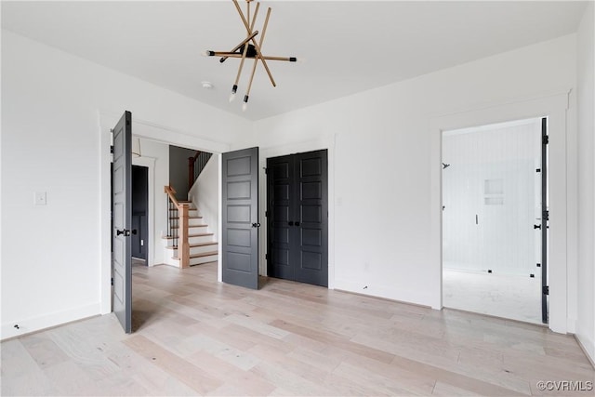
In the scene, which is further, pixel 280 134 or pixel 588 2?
pixel 280 134

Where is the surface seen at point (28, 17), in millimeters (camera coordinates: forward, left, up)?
(2408, 2305, 1552)

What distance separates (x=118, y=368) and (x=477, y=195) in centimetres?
615

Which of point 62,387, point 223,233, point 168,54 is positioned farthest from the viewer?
point 223,233

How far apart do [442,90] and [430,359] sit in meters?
2.84

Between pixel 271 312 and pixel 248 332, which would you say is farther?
pixel 271 312

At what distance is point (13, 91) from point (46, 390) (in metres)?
2.58

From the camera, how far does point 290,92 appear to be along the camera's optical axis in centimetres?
391

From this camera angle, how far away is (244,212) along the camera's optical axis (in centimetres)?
425

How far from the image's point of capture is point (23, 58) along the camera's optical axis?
8.77ft

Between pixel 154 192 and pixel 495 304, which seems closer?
pixel 495 304

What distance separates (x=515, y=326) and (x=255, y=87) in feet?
13.2

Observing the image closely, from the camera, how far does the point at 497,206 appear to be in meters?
5.33

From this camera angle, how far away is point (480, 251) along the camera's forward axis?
5477mm

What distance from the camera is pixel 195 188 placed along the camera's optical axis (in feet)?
25.2

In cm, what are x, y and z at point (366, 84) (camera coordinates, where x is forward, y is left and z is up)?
(368, -91, 150)

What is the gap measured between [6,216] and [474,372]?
4.11 m

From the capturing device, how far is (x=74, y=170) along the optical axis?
2.99 meters

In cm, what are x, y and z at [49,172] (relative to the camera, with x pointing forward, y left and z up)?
(282, 249, 26)

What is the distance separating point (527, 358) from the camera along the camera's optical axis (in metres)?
2.21

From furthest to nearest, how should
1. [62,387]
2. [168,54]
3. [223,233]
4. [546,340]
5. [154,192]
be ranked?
[154,192]
[223,233]
[168,54]
[546,340]
[62,387]

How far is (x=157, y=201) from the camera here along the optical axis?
604 centimetres

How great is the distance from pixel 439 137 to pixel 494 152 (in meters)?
2.98
